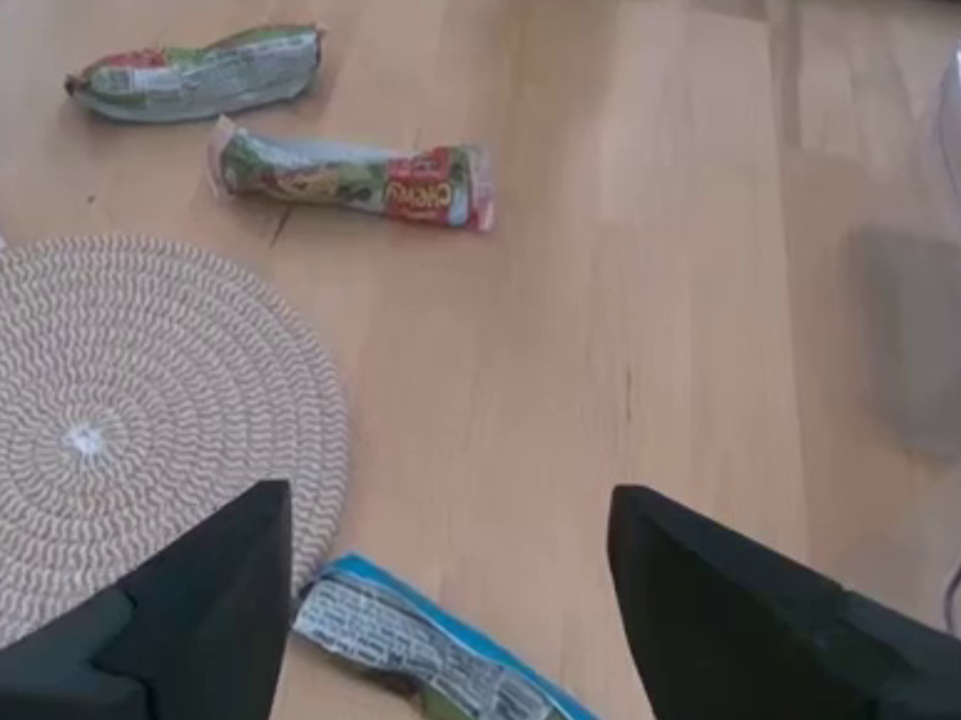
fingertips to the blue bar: right: 22 mm / down: 123 mm / forward: 112 mm
